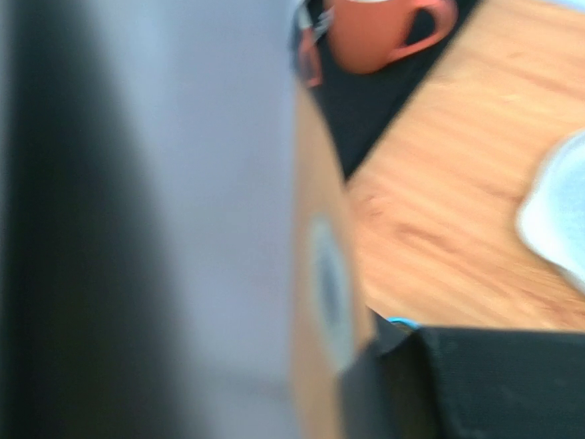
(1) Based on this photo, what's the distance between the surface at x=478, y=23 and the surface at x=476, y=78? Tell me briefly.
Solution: Best guess: 8.1 cm.
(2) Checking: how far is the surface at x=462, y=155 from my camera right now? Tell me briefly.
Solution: 42.6 cm, roughly.
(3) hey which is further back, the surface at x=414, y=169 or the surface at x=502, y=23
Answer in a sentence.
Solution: The more distant is the surface at x=502, y=23.
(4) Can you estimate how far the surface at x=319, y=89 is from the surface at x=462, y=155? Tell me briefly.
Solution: Somewhere around 15.9 cm.
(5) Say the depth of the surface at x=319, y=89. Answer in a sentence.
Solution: That's 45.7 cm.
